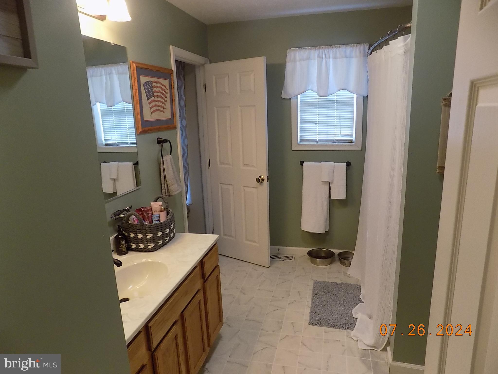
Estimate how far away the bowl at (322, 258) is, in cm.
345.7
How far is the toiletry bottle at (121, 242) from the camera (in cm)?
191.2
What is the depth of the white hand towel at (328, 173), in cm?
331.3
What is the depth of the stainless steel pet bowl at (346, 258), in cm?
343.7
